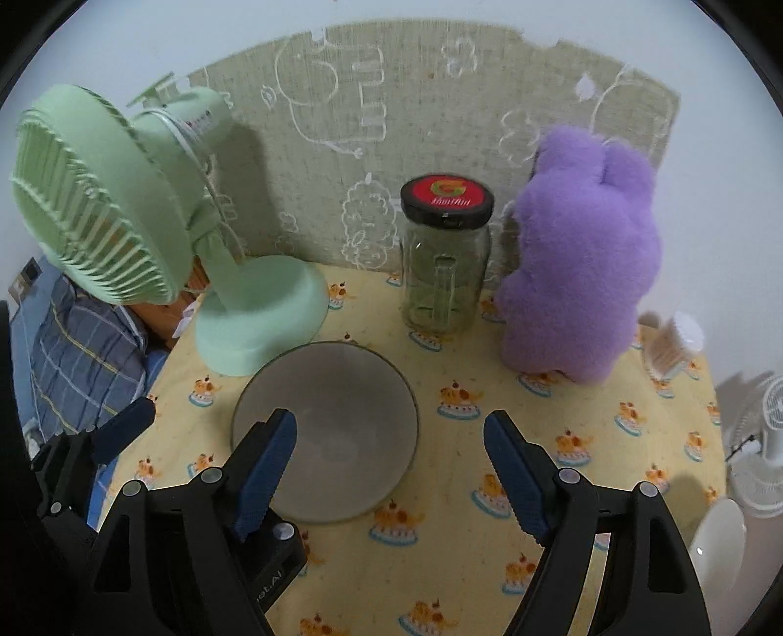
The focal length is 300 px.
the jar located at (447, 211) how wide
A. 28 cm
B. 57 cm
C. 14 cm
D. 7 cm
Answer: D
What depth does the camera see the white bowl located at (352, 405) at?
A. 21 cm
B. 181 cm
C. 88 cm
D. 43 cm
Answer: A
